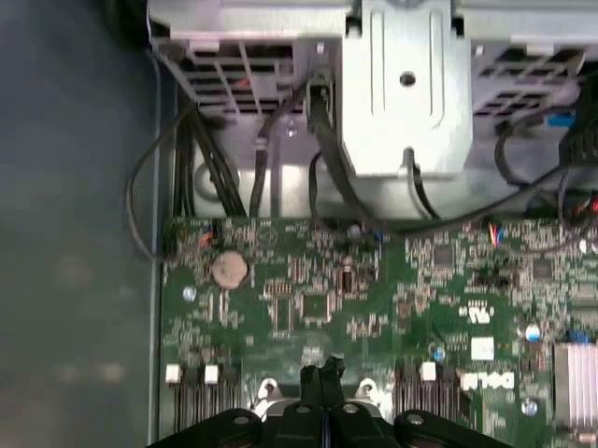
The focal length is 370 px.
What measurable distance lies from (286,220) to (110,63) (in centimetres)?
11.6

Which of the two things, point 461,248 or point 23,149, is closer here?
point 23,149

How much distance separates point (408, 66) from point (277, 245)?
118mm

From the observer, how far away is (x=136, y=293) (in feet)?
0.614

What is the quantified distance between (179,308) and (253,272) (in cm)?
4.8

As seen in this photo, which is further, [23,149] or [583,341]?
[583,341]

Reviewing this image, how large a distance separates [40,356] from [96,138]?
0.084 metres

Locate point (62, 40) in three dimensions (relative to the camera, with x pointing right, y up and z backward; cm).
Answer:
(-8.2, 6.6, -12.8)

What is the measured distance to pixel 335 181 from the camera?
0.149 meters

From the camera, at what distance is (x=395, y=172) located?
0.135m

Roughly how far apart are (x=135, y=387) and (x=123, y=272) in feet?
0.204

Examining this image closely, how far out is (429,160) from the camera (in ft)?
0.443

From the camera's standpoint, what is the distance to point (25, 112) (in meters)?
0.111

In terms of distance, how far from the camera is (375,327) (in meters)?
0.213

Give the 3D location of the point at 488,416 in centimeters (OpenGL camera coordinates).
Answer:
(11.0, -10.8, -21.1)

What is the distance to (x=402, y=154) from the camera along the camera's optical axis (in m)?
0.135

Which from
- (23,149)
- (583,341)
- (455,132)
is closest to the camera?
(23,149)

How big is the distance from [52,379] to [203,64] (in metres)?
0.136

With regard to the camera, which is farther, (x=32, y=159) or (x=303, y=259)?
(x=303, y=259)

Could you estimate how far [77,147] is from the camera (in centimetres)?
13.7

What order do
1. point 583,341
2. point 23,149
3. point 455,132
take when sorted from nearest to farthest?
point 23,149
point 455,132
point 583,341

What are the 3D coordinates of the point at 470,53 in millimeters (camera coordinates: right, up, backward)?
(65, 66, -137)

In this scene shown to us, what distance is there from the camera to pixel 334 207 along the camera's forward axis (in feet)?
0.747
